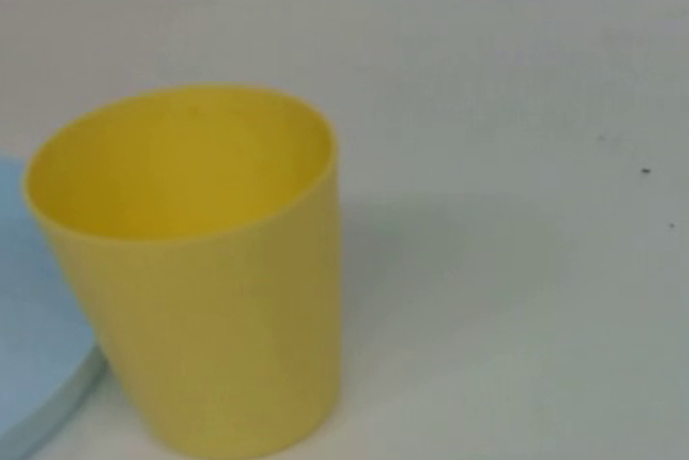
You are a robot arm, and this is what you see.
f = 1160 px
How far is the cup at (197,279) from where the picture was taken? roughly 27.1 cm
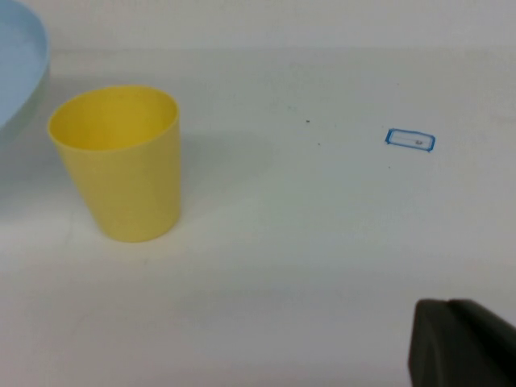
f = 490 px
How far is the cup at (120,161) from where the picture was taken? roughly 26.9 cm
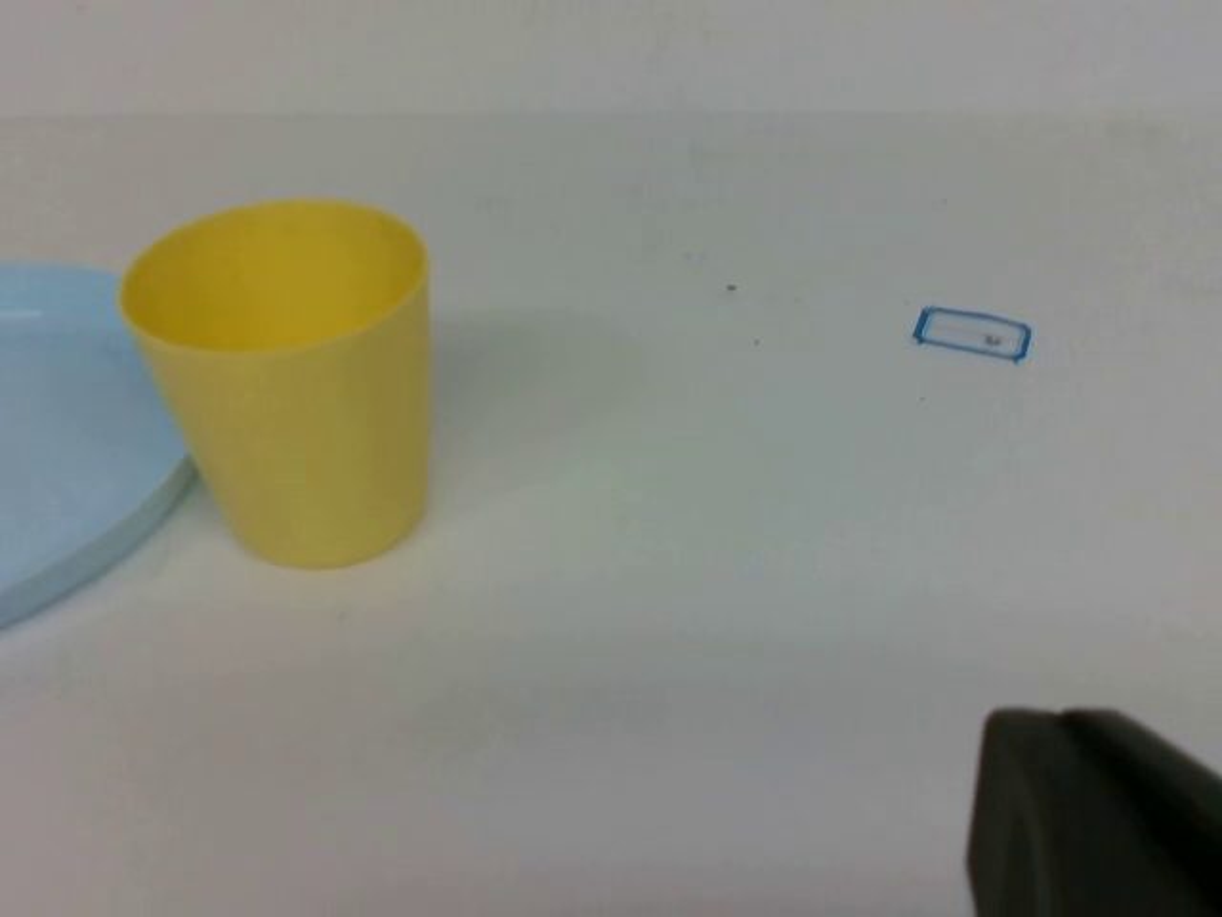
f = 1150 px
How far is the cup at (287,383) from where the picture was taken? roughly 26.9 cm
